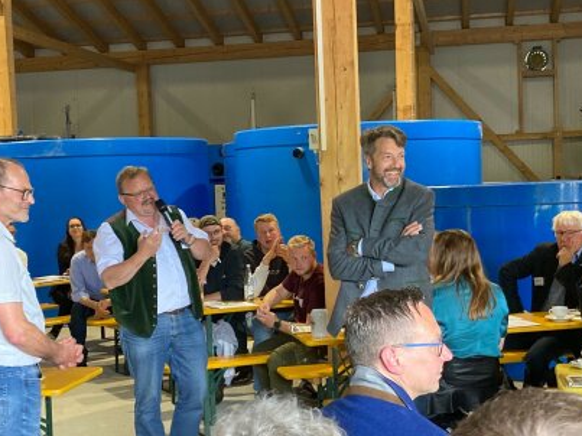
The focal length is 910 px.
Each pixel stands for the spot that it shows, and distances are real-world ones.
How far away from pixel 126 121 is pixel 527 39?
26.7 ft

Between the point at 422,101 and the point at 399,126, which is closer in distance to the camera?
the point at 399,126

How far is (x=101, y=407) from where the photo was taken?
6.67 metres

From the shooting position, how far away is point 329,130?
198 inches

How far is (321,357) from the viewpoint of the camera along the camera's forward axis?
5.84 meters

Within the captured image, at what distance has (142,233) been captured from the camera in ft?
14.6

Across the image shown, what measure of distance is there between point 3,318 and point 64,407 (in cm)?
388

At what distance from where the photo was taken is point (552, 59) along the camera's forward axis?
1697 cm

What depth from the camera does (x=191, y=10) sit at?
16.9 meters

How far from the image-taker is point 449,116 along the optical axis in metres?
17.3

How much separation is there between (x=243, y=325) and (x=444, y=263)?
113 inches

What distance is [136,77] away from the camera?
18597mm

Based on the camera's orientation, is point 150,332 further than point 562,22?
No

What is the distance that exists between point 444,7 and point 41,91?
332 inches

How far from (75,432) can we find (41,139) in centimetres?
630

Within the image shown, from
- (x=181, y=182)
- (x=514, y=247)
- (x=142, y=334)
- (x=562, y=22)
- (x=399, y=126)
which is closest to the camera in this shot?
(x=142, y=334)

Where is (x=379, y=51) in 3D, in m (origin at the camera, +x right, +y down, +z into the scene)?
(1.70, -3.22, 17.66)

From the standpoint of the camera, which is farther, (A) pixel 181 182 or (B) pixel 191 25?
(B) pixel 191 25

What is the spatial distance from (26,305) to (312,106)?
50.0 feet

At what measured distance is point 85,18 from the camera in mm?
17613

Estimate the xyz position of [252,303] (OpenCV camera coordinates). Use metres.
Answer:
(-0.26, 0.58, 6.12)

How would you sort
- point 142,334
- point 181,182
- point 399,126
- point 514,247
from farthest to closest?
point 181,182 → point 399,126 → point 514,247 → point 142,334

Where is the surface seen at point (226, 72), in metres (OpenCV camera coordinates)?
(-1.31, -2.92, 18.39)
